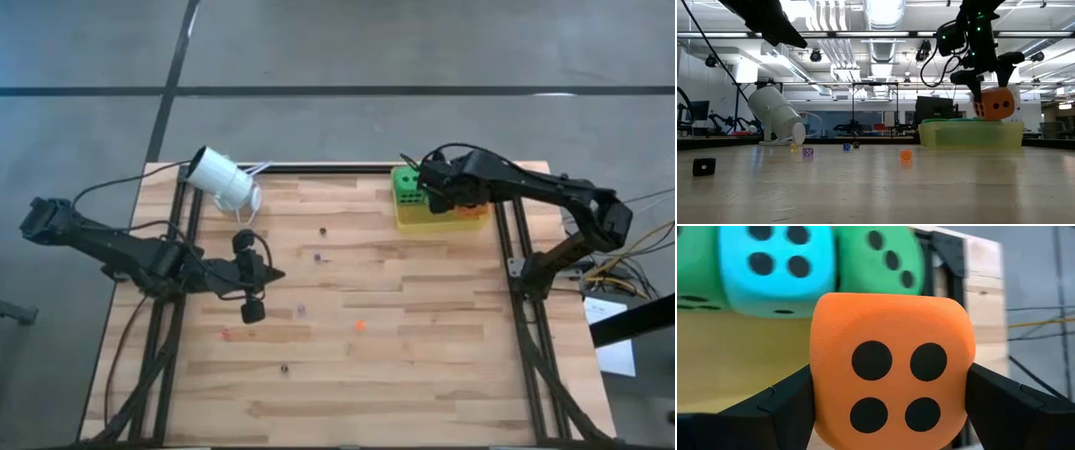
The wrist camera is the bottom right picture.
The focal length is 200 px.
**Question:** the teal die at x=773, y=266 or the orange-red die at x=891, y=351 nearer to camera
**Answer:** the orange-red die

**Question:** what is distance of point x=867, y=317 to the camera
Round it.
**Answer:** ~8 cm

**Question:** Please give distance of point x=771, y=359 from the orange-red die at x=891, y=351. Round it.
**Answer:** ~17 cm

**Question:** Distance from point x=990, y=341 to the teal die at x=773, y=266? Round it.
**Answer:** ~33 cm

